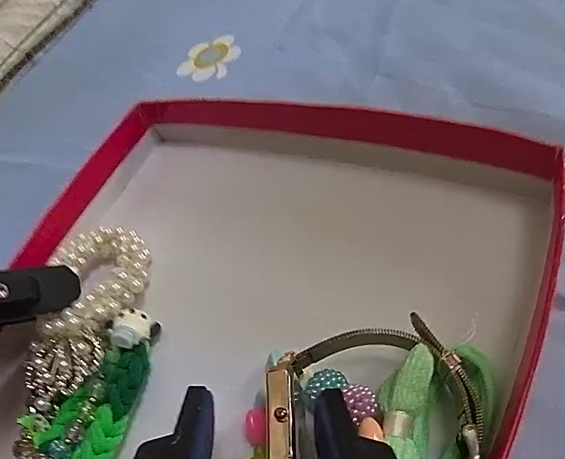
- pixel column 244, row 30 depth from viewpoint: 30.7 cm
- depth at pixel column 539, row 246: 15.1 cm
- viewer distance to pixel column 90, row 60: 38.0 cm
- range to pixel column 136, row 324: 17.5 cm
